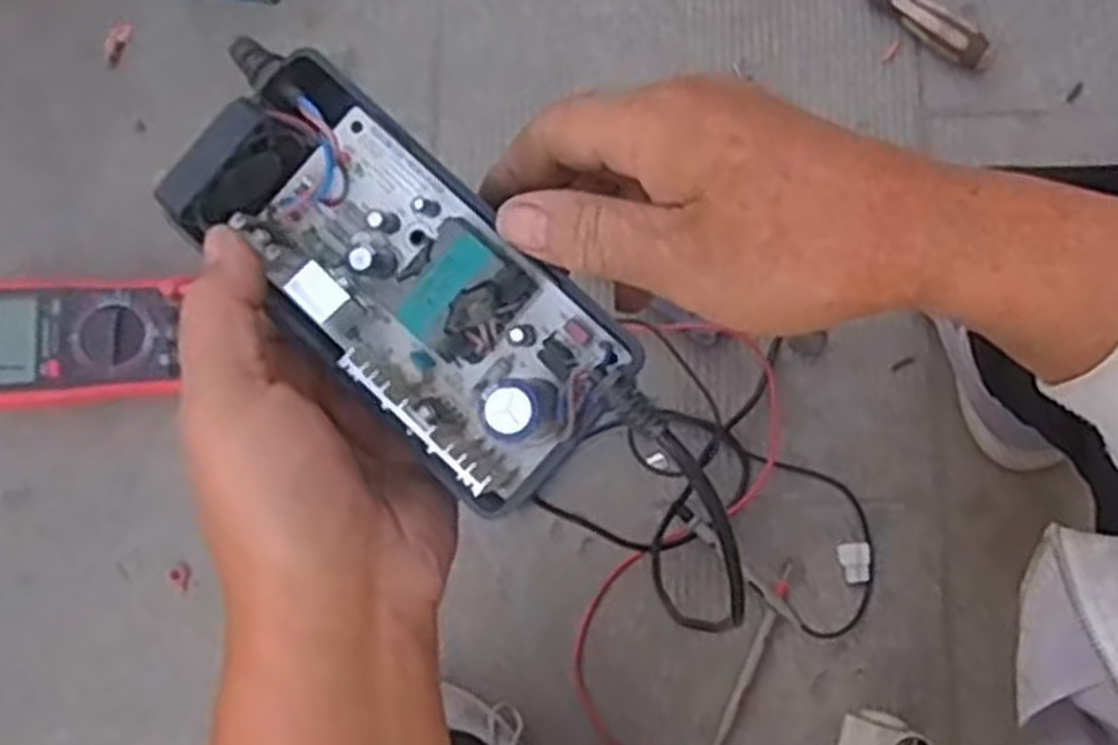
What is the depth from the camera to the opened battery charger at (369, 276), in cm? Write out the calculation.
Edge pixels: (215, 115), (576, 448)
True size across the view: about 14.7 cm
Size in pixels = sqrt((576 - 215)^2 + (448 - 115)^2) = 491 px
Focal length: about 1040 px
Depth = focal length * true size / size in pixels = 1040 * 14.7 / 491 = 31.1 cm
